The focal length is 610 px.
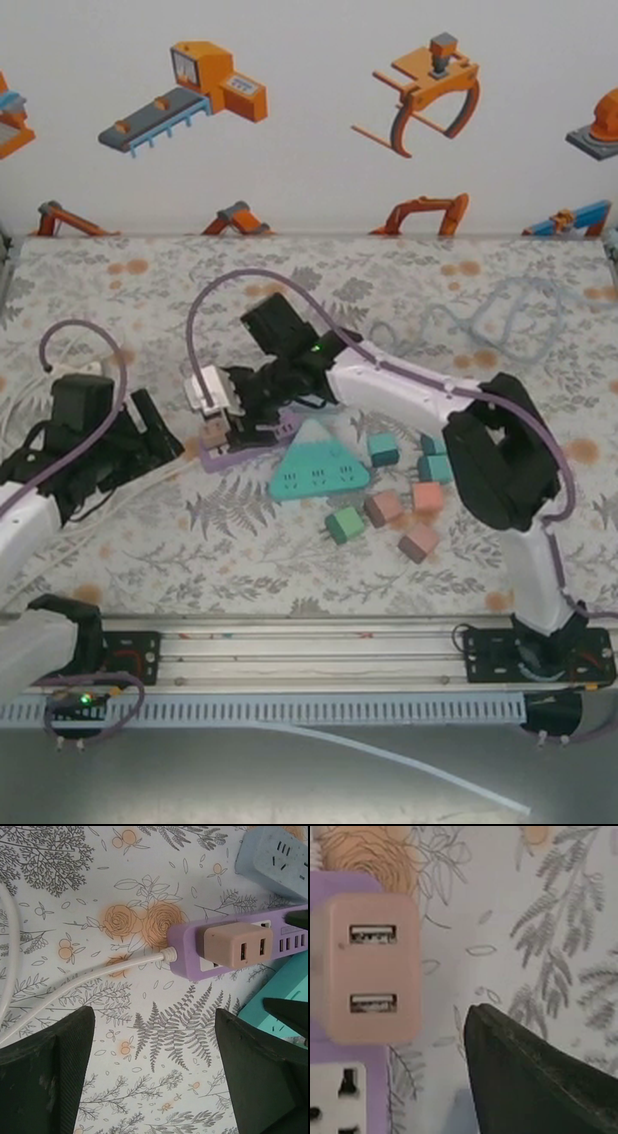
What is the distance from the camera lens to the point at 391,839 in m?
0.238

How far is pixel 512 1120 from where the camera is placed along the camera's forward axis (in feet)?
0.378

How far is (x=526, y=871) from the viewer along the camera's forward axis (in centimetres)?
26.4

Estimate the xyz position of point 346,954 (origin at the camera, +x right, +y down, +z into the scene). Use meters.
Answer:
(-0.030, -0.007, 0.155)

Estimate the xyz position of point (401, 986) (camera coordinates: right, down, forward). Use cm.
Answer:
(-1.7, 0.2, 16.1)

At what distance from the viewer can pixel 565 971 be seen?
0.896 feet

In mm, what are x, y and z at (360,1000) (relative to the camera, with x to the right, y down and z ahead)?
(-27, 5, 157)

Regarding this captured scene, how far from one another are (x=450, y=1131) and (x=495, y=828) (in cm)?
12.4

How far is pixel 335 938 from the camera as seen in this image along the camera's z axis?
154 mm

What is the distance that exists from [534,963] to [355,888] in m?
0.095

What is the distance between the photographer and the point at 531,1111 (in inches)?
4.14

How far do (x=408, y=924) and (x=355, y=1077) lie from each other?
0.067 meters

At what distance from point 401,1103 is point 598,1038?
3.65 inches

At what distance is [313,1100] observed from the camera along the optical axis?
7.83 inches

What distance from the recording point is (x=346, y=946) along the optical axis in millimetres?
155

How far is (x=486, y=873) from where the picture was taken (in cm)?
25.6

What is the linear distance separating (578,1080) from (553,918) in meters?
0.175

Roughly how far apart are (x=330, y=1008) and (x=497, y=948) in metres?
0.117
